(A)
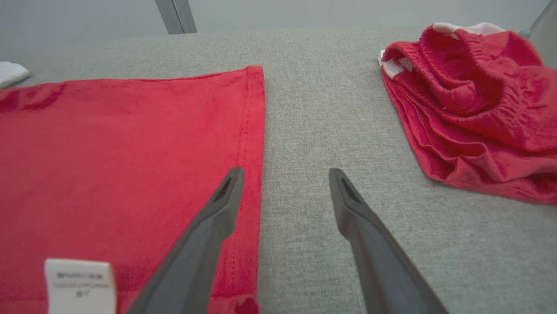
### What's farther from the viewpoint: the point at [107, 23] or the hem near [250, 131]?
My answer is the point at [107, 23].

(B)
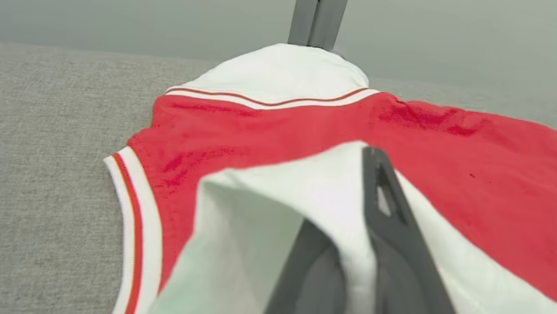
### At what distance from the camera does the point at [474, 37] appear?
68.8 cm from the camera.

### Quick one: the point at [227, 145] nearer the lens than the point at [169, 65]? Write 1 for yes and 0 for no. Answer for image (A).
1

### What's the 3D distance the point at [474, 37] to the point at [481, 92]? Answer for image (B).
I get 33.9 cm.

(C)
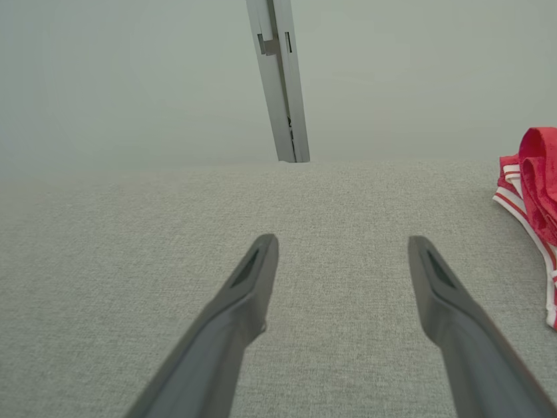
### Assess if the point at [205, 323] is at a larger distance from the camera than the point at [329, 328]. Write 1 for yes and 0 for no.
0

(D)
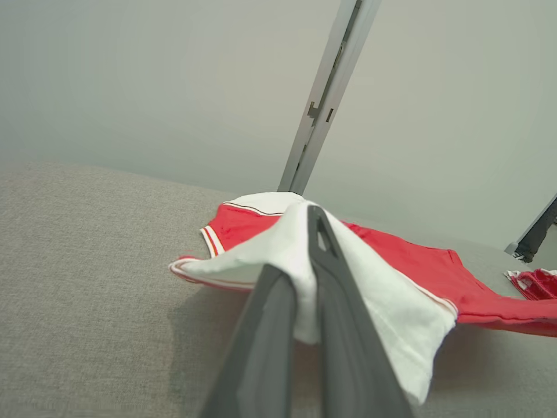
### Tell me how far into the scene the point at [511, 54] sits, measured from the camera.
66.3 cm, roughly.

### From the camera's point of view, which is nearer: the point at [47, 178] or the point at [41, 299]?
The point at [41, 299] is closer to the camera.

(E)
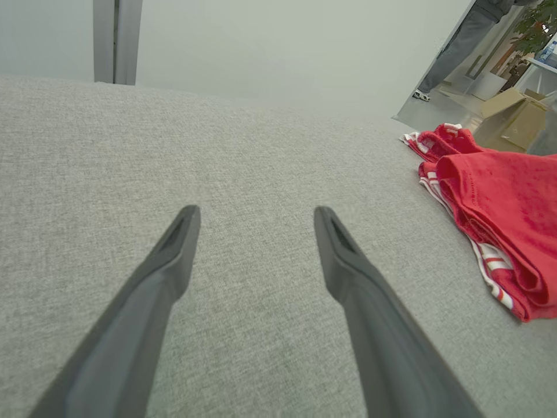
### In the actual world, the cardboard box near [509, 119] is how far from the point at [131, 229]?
229.7 cm or so.

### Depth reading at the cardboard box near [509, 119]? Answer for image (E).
179.4 cm or so.

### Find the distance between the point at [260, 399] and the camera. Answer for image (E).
It's about 11.5 cm away.

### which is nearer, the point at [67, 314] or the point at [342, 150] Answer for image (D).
The closer one is the point at [67, 314].

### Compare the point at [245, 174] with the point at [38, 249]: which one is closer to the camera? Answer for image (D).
Closer: the point at [38, 249]

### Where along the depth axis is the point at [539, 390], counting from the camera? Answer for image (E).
Roughly 19.0 cm from the viewpoint.

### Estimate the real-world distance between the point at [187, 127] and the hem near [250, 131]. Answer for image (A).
It comes to 4.8 cm.

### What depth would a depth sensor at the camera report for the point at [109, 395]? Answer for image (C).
20.4 cm, roughly.

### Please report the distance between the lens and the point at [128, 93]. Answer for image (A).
Estimated at 18.2 cm.

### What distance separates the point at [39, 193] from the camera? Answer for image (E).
The depth is 13.6 cm.

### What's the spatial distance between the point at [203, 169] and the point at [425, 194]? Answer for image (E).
24.3 cm

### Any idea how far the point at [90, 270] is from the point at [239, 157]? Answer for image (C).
It comes to 51.9 cm.

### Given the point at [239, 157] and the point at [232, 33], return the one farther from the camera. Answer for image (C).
Farther: the point at [239, 157]

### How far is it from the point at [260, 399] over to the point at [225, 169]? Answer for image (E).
I get 14.8 cm.

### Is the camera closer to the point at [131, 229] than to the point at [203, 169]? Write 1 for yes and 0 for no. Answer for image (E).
1

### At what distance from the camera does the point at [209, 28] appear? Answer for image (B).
61.0 cm.

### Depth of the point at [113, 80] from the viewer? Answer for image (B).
30.8 cm.

